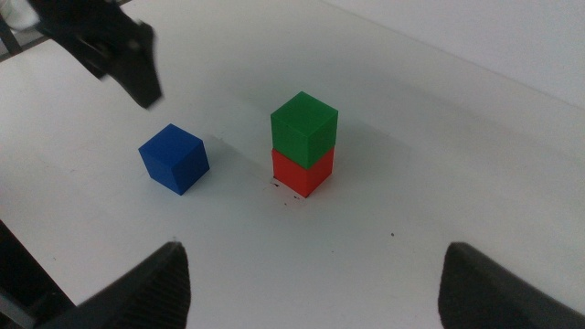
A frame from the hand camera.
How far back from the lens is the blue cube @ (174, 154)?
Roughly 0.448 m from the viewpoint.

How wide is the blue cube @ (174, 154), for grasping purposes?
About 0.068 m across.

Before I pick it up, is the green cube @ (303, 122) wider than 0.2 m?
no

Measure the blue cube @ (174, 154) to the green cube @ (303, 122), straight line.
The distance is about 0.148 m.

What depth would a depth sensor at the camera report for the green cube @ (303, 122)?
It's roughly 0.407 m from the lens.

